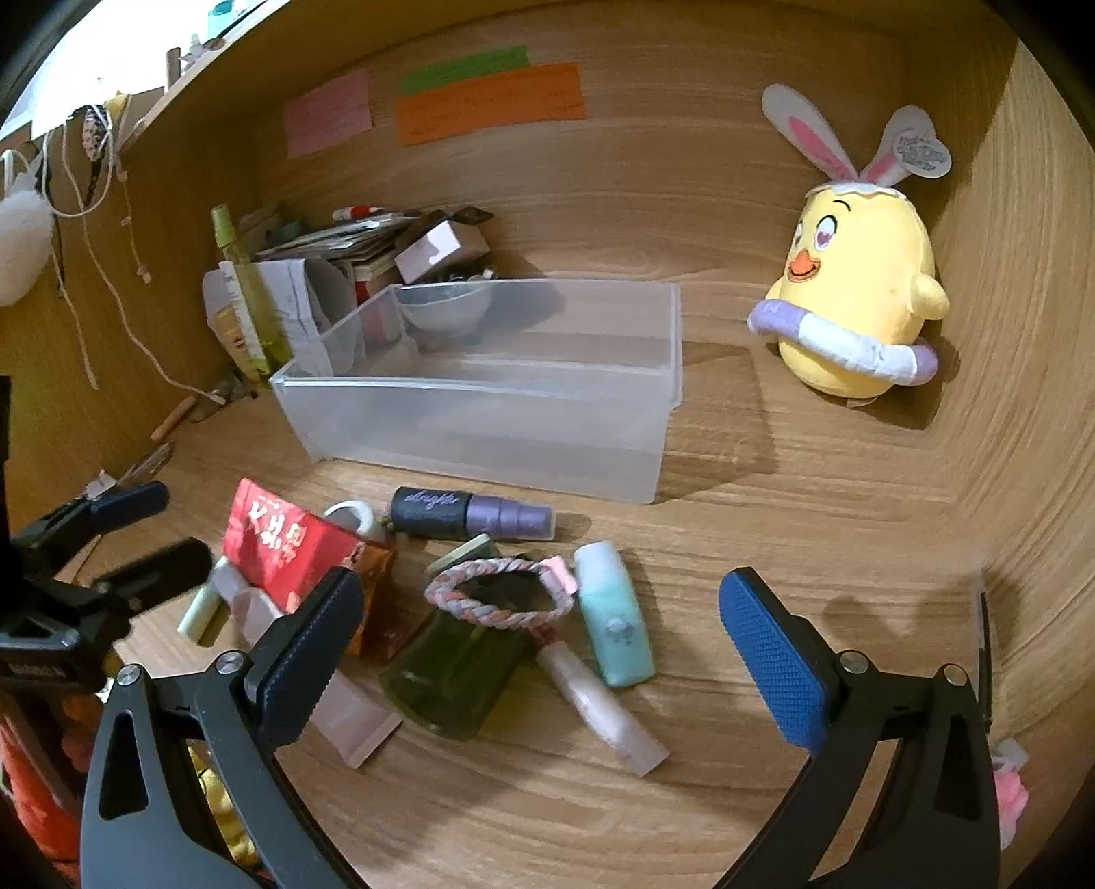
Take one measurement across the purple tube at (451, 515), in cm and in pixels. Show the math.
True span ≈ 9.0 cm
Opposite edges: (389, 510), (554, 524)
Span in pixels = √((554 - 389)² + (524 - 510)²) = 166 px
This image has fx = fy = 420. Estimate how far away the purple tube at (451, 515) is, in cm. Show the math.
Distance = focal length · true span / span in pixels = 420 · 9.0 / 166 = 22.8 cm
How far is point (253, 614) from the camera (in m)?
0.182
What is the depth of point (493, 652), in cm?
14.2
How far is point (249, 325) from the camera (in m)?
0.356
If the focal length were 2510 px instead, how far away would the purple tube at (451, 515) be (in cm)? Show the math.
Distance = focal length · true span / span in pixels = 2510 · 9.0 / 166 = 136.1 cm
